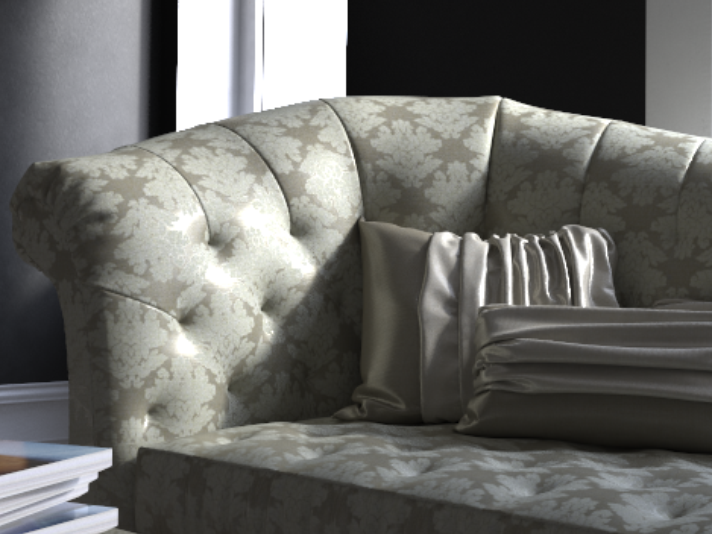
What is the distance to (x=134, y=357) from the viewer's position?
2424 mm

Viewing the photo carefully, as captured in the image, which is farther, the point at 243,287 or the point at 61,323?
the point at 61,323

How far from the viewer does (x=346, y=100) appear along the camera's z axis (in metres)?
2.99

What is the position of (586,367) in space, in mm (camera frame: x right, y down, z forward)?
(381, 167, 2289)

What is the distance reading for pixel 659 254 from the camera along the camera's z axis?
272 cm

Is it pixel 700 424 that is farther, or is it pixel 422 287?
pixel 422 287

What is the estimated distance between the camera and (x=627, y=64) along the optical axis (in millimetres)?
3595

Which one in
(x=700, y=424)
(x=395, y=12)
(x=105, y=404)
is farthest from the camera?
(x=395, y=12)

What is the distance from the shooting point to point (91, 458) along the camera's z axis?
0.71 metres

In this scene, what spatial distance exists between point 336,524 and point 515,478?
274 millimetres

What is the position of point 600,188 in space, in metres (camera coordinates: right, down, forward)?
(0.50, -0.16, 2.83)

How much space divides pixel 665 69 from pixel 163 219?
1.46m

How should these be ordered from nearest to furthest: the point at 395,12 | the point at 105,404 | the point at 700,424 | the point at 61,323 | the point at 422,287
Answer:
the point at 700,424
the point at 105,404
the point at 422,287
the point at 395,12
the point at 61,323

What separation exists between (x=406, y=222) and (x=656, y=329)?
73 cm

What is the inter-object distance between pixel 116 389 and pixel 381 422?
1.64ft

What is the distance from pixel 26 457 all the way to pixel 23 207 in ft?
6.39

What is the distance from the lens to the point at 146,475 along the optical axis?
2340 millimetres

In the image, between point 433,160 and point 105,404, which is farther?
point 433,160

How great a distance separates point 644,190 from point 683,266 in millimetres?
188

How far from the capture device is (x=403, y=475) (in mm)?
2065

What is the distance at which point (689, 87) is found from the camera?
10.9 ft

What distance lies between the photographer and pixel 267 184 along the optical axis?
274 centimetres

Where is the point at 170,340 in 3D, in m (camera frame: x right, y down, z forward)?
(-0.34, 0.14, 2.48)
